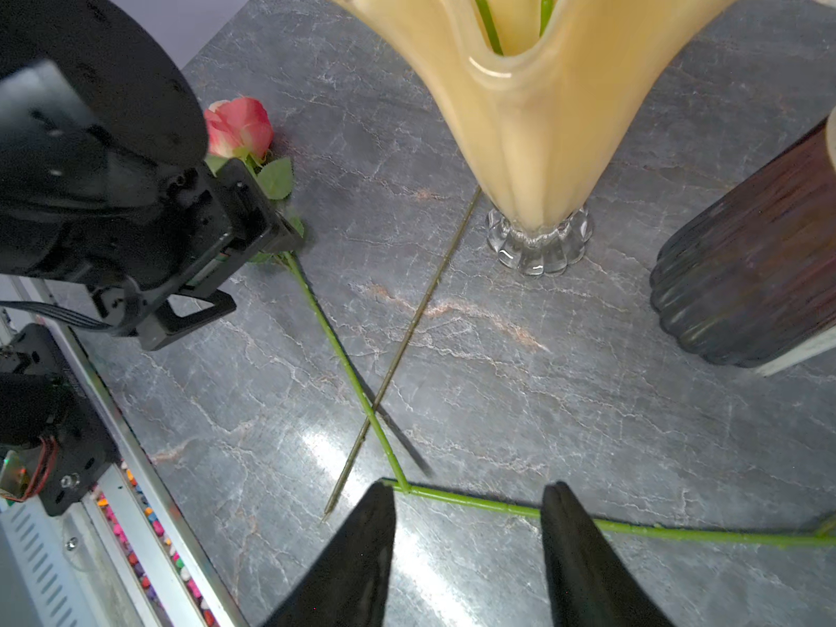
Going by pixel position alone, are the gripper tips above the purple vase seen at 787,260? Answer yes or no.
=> no
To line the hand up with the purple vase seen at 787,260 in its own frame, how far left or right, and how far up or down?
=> 14.5 centimeters to the right, 3.3 centimeters up
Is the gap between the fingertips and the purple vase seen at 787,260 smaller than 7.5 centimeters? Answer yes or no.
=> no
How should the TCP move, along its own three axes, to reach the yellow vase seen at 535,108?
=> 2.3 centimeters to the right, 9.0 centimeters up, 7.1 centimeters forward
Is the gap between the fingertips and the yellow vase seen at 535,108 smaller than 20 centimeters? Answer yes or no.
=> yes
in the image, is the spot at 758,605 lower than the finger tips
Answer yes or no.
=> yes
